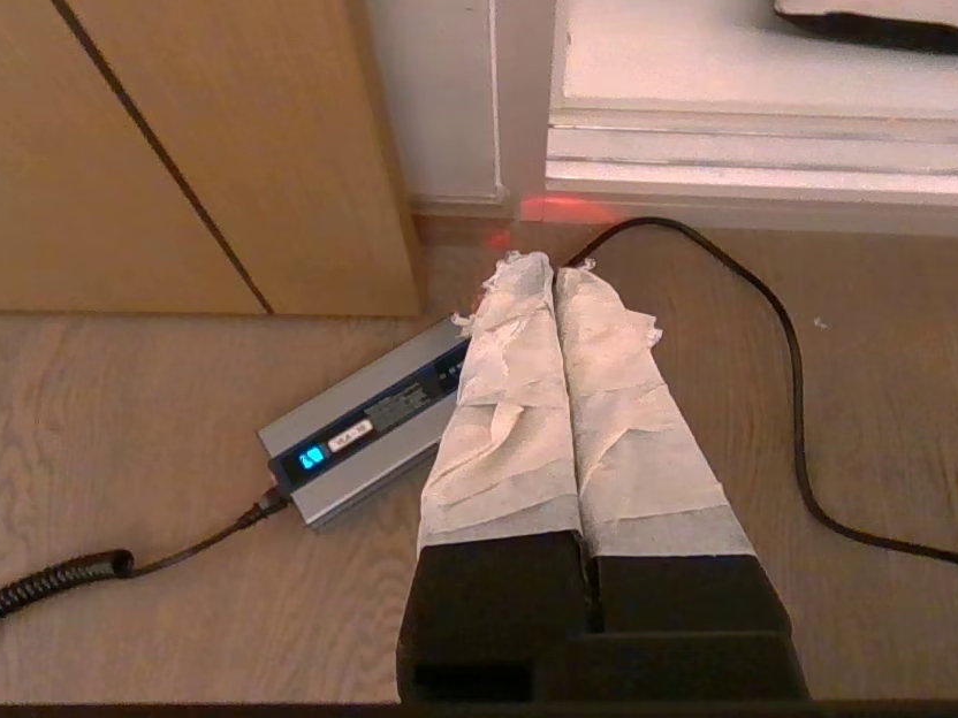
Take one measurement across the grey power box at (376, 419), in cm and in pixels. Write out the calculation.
True span ≈ 10.4 cm
Edge pixels: (350, 376), (406, 469)
Apparent span = √((406 - 350)² + (469 - 376)²) = 109 px
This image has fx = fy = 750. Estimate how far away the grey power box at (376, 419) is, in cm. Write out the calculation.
Distance = focal length · true span / apparent span = 750 · 10.4 / 109 = 71.6 cm
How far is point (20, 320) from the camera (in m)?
0.818
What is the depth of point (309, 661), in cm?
66.6
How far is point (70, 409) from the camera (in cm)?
77.3
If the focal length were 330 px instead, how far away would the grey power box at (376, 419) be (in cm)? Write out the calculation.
Distance = focal length · true span / apparent span = 330 · 10.4 / 109 = 31.5 cm
